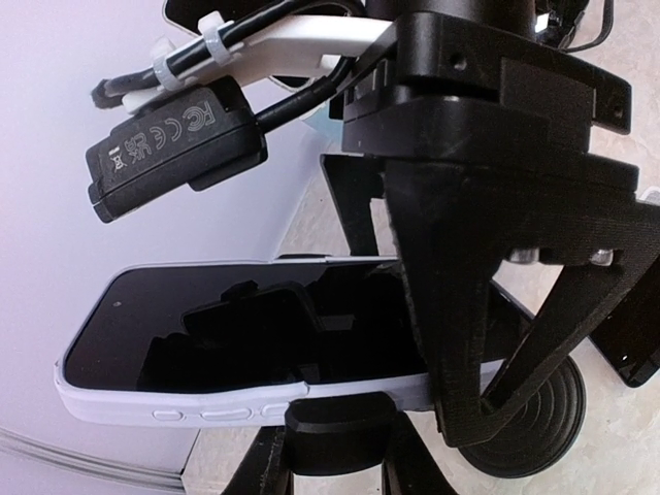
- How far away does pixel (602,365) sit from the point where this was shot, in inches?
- 7.8 inches
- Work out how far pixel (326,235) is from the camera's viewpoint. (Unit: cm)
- 53.6 centimetres
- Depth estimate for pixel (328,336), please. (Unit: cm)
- 9.8 centimetres
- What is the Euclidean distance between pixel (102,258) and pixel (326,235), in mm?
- 363 millimetres
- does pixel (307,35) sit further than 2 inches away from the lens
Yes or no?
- yes
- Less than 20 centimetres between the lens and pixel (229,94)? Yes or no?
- yes
